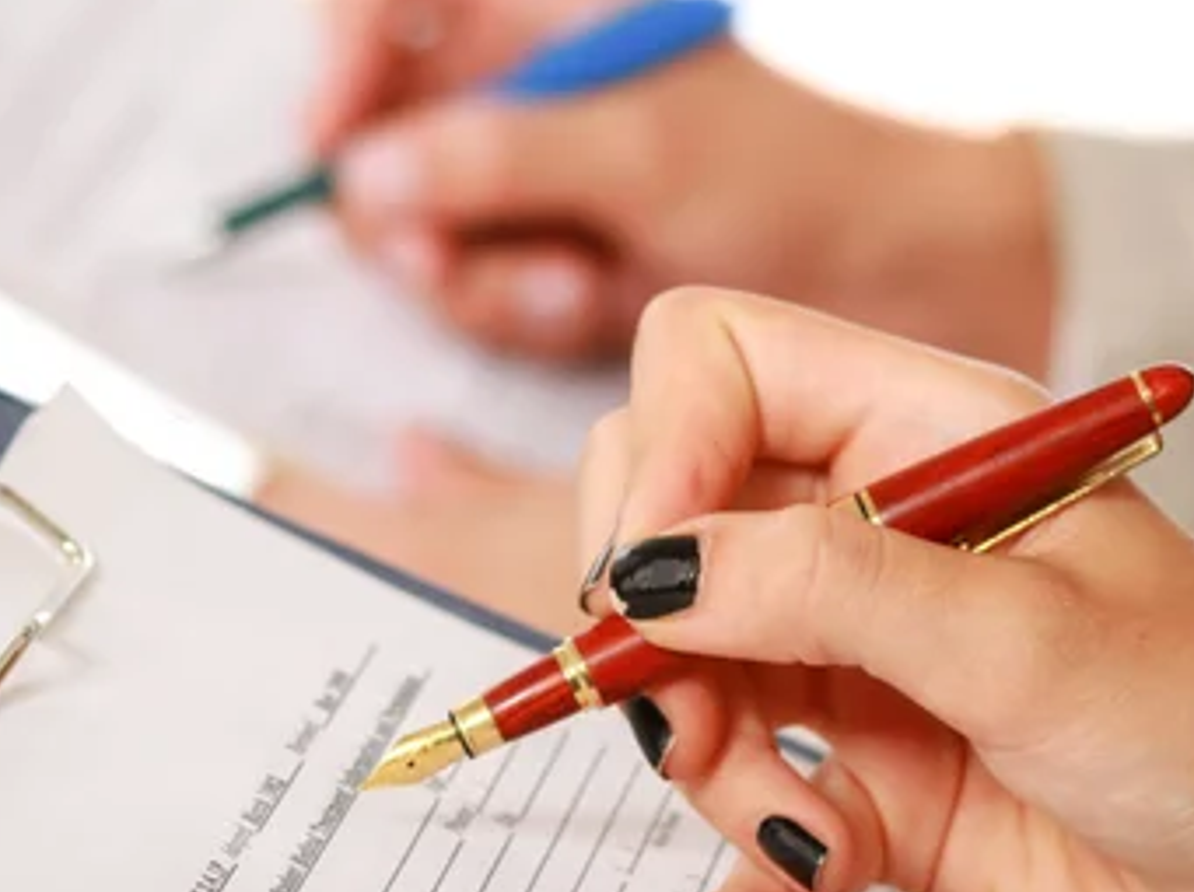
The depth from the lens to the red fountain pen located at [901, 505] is 45.8 centimetres.
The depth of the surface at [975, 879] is 50.4 centimetres.
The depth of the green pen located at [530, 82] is 68.4 centimetres.
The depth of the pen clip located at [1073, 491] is 46.2 centimetres.
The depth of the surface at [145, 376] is 67.4 centimetres.
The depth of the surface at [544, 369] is 69.2 centimetres.
